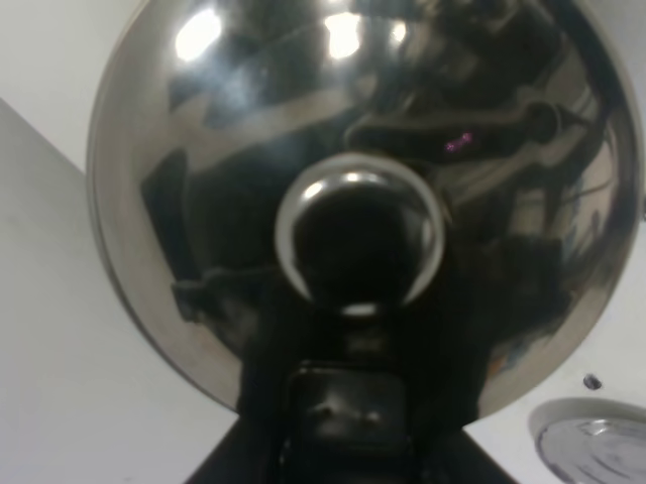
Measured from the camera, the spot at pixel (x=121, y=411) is 46.3 cm away.
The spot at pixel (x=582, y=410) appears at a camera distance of 29.8 cm.
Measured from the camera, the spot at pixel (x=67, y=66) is 29.4 cm away.
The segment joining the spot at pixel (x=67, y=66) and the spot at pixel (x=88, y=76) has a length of 1.2 cm.
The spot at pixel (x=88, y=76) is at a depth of 29.2 cm.
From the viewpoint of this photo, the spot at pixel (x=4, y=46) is 30.5 cm away.
